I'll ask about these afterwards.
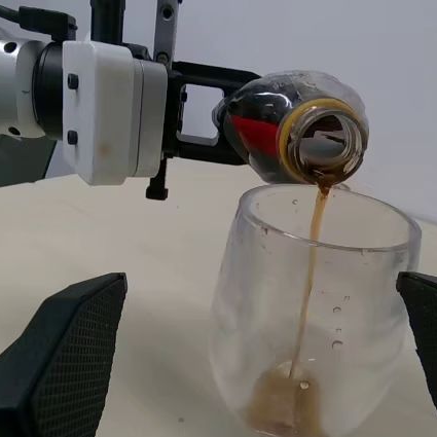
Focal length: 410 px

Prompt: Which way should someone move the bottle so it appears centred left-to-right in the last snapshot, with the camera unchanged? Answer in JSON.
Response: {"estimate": "left"}

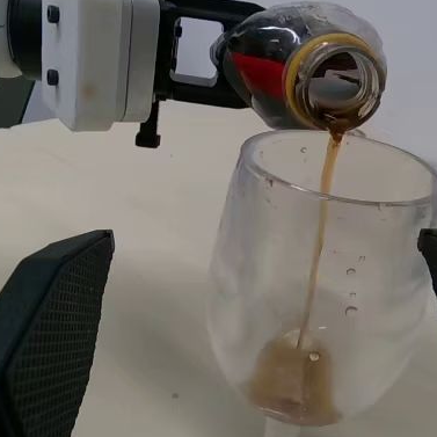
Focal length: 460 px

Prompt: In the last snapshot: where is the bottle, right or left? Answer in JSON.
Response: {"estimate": "right"}

